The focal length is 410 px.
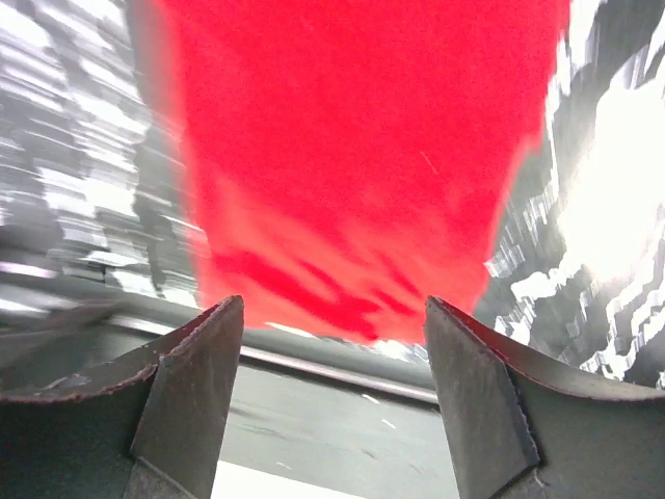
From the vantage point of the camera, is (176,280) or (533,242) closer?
(533,242)

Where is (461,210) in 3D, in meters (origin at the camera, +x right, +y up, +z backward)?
(0.074, 0.026, -0.240)

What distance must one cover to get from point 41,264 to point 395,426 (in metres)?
0.32

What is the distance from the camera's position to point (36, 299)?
343 millimetres

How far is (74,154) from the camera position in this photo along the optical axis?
0.28 m

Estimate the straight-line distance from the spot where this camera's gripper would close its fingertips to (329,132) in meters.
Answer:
0.12

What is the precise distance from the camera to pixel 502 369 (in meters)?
0.08

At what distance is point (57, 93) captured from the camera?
0.26m

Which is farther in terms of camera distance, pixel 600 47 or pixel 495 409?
pixel 600 47

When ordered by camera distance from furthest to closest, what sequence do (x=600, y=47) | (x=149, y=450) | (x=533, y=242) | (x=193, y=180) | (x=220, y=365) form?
(x=193, y=180) → (x=533, y=242) → (x=600, y=47) → (x=220, y=365) → (x=149, y=450)

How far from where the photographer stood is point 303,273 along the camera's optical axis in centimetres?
27.6

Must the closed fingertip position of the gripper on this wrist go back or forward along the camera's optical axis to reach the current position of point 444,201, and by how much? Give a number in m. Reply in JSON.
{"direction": "forward", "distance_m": 0.090}

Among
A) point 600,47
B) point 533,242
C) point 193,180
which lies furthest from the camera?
point 193,180

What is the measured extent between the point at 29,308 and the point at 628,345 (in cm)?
46.2

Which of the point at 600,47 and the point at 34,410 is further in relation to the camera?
the point at 600,47

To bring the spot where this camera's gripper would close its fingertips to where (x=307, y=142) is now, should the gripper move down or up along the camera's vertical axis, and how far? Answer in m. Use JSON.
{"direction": "up", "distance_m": 0.084}

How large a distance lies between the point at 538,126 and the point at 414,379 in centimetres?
19.4

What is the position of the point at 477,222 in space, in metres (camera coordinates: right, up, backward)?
(0.084, 0.018, -0.242)

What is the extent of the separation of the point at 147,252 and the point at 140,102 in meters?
0.11

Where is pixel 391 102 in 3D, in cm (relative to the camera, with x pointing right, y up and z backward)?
(3.0, 8.2, -22.0)

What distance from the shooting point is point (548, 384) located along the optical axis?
6.9cm

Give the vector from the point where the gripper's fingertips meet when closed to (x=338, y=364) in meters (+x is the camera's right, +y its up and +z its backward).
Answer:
(0.003, -0.065, -0.164)

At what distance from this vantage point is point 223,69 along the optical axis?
0.765 ft

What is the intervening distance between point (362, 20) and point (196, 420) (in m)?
0.20

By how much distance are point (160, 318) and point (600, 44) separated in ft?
1.11

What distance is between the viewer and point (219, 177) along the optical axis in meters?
0.26

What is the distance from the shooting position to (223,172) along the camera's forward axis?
26.0 centimetres
